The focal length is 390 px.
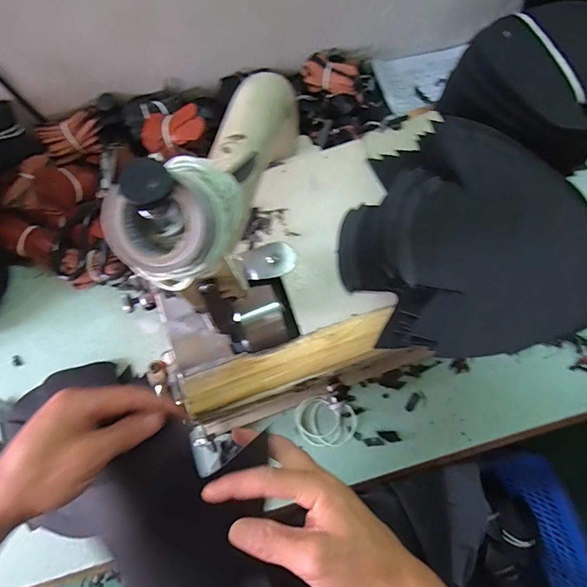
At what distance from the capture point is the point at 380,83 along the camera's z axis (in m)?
0.571

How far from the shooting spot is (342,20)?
1.669 feet

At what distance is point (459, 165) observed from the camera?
1.140 feet

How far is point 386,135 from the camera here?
0.412 meters

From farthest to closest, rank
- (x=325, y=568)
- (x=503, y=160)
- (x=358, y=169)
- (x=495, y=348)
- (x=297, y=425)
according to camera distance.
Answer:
(x=297, y=425), (x=358, y=169), (x=503, y=160), (x=495, y=348), (x=325, y=568)

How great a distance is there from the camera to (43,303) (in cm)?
52.5

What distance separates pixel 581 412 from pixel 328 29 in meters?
0.575

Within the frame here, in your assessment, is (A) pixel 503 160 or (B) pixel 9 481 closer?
(B) pixel 9 481

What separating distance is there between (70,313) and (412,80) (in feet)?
1.907

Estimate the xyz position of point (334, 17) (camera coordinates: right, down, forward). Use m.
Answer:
(0.051, -0.350, 0.501)

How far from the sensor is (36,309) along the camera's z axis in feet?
1.717

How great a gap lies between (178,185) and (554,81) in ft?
1.591

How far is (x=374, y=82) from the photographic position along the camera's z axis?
0.581m

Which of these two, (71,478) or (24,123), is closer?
(71,478)

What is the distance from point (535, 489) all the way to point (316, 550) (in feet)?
3.128

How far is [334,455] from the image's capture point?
474 mm

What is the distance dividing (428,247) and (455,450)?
0.907ft

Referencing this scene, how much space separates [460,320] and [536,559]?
1077 millimetres

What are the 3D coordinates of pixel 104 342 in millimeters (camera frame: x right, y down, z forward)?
(-244, 63, 509)

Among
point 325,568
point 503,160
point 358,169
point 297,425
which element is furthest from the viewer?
point 297,425

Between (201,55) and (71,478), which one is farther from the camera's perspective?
(201,55)

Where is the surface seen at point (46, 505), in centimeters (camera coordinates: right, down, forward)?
(-16.5, 14.1, 26.3)

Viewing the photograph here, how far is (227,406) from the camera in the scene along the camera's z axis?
366 mm
